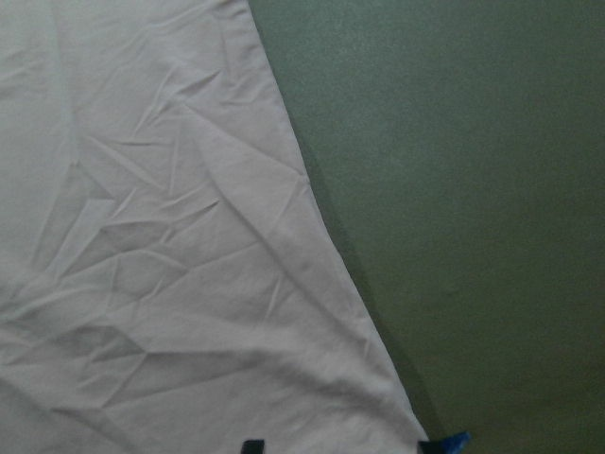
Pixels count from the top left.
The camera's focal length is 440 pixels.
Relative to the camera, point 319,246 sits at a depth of 20.3 cm.
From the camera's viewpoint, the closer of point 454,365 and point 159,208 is point 454,365.
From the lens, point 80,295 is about 21.2 cm away.
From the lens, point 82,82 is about 24.4 cm away.
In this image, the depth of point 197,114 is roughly 23.0 cm.
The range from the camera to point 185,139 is 22.7 cm.
